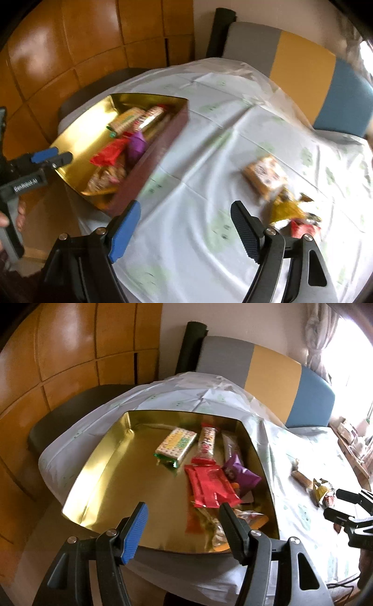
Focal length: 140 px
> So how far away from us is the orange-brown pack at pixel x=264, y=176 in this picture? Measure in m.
about 0.213 metres
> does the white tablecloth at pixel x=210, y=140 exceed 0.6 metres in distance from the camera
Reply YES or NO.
NO
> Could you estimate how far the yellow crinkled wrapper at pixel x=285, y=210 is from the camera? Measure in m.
about 0.175 metres
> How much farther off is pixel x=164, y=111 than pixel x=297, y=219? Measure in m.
about 0.155 metres
